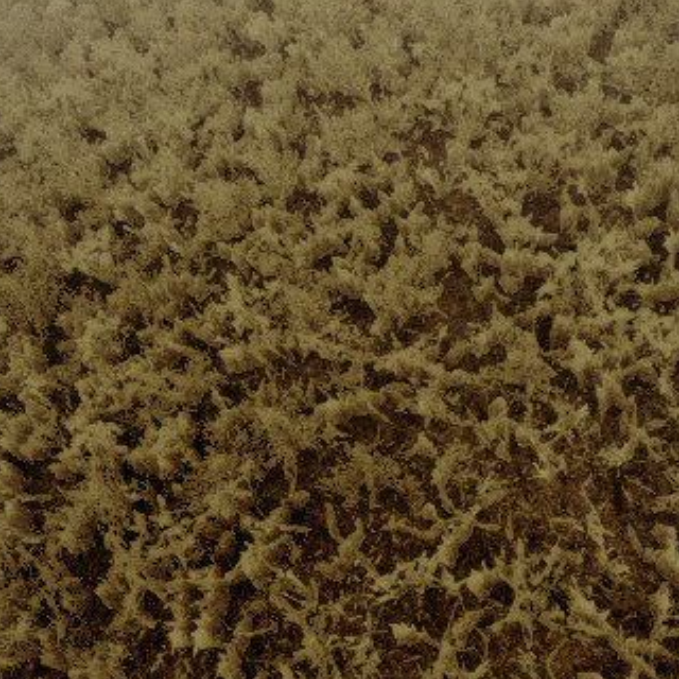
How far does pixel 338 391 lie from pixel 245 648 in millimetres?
1789

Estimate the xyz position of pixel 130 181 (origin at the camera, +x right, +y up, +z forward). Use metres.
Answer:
(-2.28, 1.72, 7.01)

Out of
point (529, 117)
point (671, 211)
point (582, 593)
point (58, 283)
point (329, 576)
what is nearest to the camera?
point (582, 593)

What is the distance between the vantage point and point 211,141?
6.70 m

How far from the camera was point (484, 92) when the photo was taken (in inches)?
233

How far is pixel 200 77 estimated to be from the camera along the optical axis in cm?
731

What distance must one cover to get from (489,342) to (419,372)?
56 centimetres

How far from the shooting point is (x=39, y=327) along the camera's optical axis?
643 cm

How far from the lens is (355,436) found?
5.21m

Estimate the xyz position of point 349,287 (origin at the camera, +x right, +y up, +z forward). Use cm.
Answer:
(6, 46, 556)

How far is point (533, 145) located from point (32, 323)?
4.75m

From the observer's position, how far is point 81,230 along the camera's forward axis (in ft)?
22.2

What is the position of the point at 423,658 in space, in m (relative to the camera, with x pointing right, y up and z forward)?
(0.46, -1.83, 4.54)

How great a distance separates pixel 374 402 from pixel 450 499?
942 millimetres

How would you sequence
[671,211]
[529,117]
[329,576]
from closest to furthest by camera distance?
[329,576] → [671,211] → [529,117]

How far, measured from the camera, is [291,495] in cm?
478

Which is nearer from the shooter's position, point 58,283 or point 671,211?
point 671,211

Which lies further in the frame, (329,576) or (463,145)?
(463,145)

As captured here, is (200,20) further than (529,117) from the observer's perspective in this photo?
Yes

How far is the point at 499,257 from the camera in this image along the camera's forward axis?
209 inches

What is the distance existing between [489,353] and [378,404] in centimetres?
89

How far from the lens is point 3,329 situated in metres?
5.96

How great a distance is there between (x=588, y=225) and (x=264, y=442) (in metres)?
3.02
